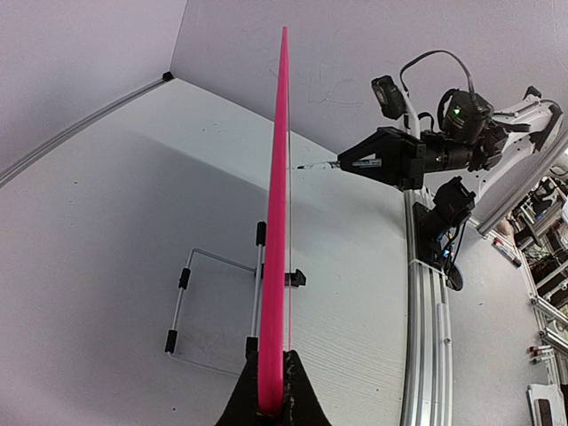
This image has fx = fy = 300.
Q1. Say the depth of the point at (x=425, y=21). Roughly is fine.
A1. 54 cm.

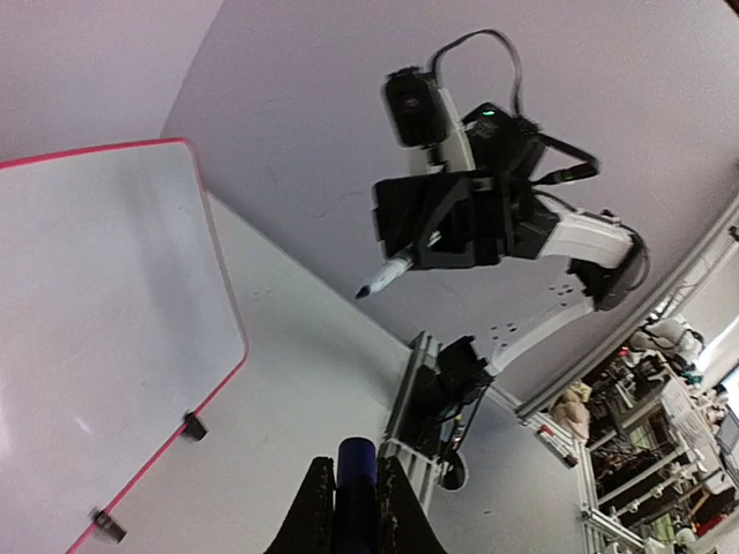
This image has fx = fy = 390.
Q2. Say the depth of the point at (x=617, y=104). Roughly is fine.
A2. 54 cm.

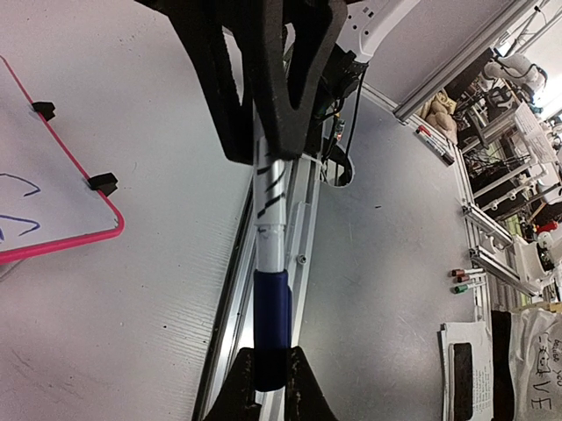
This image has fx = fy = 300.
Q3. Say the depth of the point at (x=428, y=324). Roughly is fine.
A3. 43 cm.

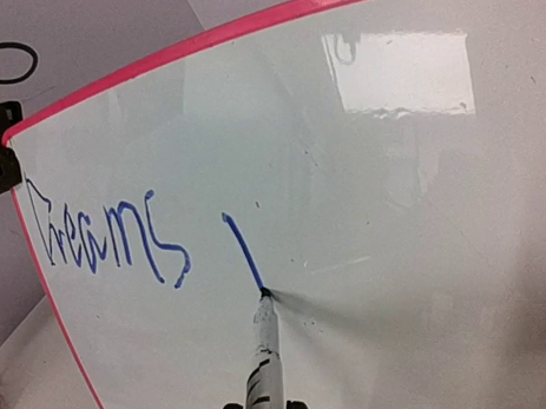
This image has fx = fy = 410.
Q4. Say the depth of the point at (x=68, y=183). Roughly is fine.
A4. 19 cm.

